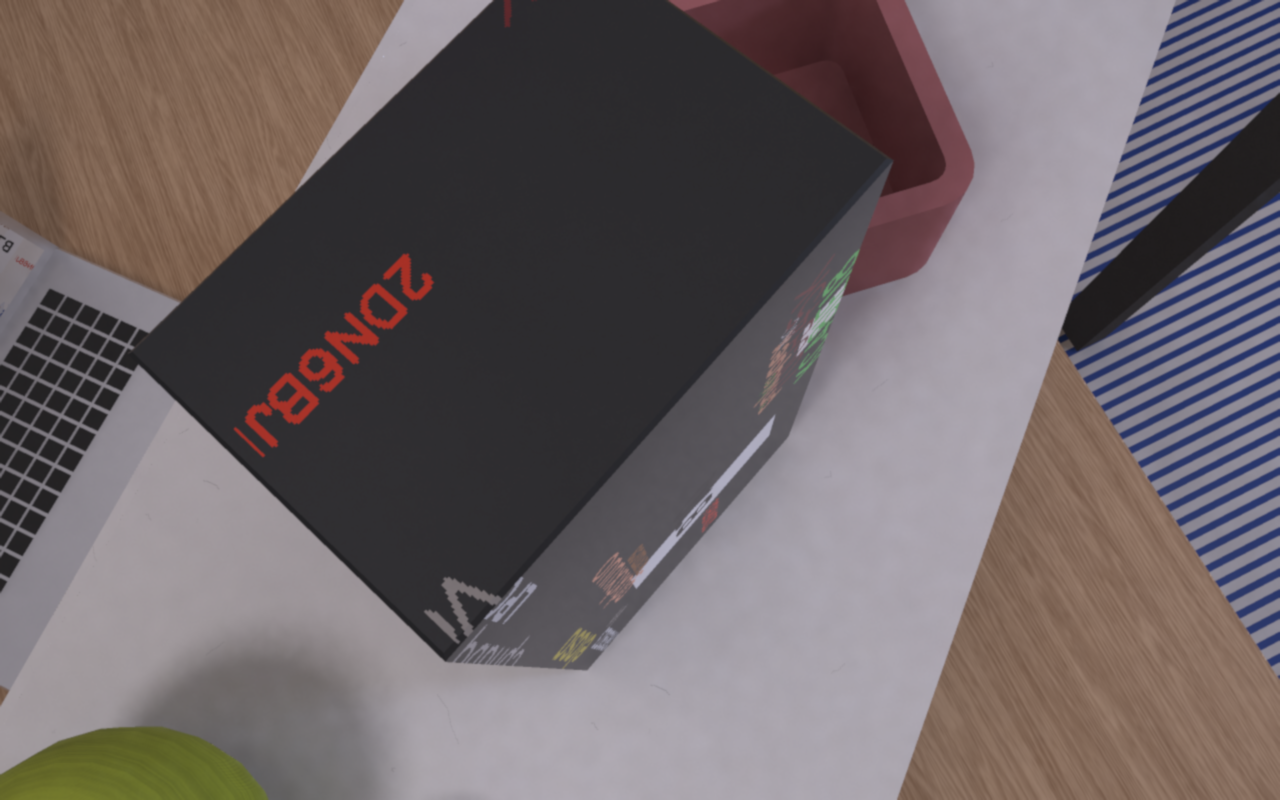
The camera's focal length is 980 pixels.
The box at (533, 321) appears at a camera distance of 139 millimetres.
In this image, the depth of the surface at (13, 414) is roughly 833 millimetres.
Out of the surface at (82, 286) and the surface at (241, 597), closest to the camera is the surface at (241, 597).
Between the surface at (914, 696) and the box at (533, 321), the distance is 201 millimetres.
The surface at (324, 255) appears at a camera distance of 144 millimetres.
